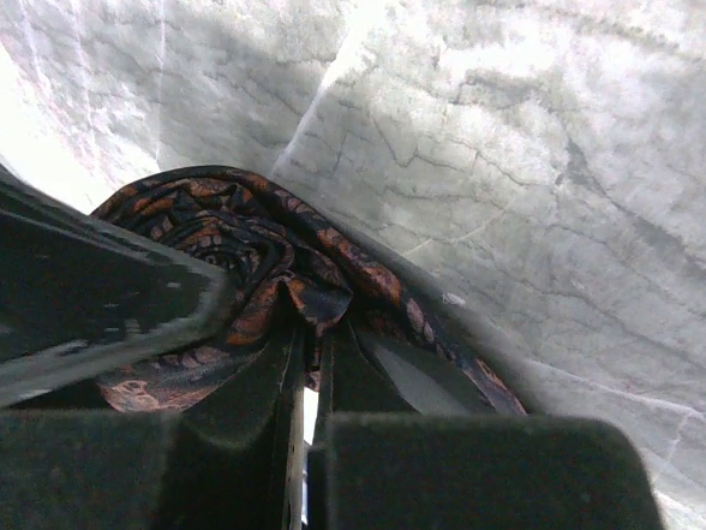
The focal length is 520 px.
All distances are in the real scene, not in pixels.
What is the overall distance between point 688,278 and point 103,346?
9.0 centimetres

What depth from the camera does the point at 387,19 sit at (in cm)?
7.5

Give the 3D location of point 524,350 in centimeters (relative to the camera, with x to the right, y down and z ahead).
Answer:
(3.5, 1.8, 10.9)

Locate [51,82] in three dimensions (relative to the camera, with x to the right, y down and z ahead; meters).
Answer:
(-0.117, -0.071, 0.197)

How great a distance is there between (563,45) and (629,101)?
0.40 inches

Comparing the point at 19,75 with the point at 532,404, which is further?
the point at 19,75

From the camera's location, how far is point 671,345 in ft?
0.269

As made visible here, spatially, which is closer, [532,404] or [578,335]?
[578,335]

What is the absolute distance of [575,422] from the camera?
3.4cm

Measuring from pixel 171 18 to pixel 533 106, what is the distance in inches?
3.30

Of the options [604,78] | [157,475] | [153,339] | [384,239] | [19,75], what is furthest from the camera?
[19,75]

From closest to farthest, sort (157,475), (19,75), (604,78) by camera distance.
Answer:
(157,475), (604,78), (19,75)

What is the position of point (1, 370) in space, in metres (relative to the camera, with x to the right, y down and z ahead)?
(-0.057, 0.017, 0.082)

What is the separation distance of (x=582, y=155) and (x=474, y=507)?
54mm

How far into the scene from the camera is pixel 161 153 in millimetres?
170

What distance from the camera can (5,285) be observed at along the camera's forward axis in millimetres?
90

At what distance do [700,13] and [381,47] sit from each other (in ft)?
0.139

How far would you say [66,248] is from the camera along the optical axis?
0.314 ft

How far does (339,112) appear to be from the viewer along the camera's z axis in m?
0.097

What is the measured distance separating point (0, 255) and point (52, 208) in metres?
0.012

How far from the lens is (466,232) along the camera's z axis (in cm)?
9.6

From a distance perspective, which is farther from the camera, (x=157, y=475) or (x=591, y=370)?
(x=591, y=370)

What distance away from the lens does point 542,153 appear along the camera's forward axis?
0.241 feet
